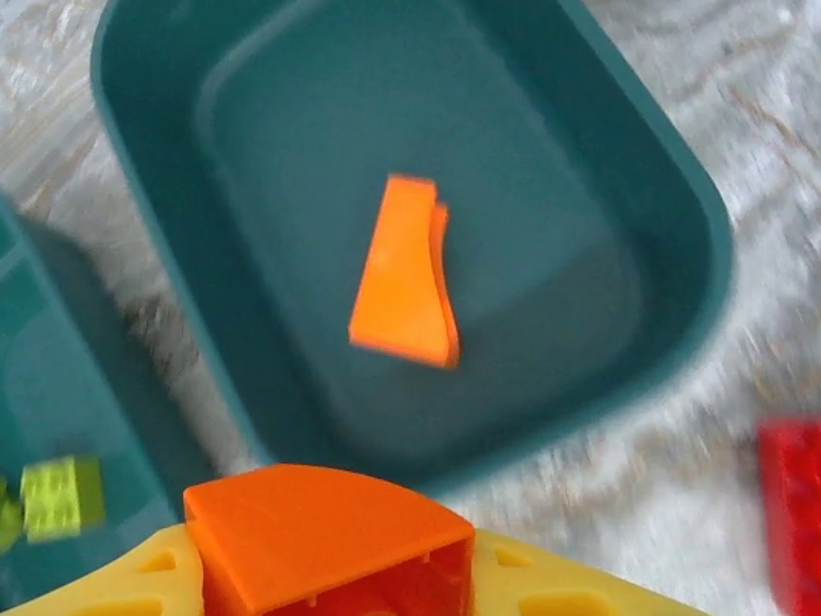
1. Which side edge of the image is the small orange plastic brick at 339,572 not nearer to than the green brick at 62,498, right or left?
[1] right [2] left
[2] left
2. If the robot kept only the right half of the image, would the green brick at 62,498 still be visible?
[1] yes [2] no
[2] no
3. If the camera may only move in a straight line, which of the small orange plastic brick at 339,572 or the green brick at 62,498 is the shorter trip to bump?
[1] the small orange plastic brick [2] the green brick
[1] the small orange plastic brick
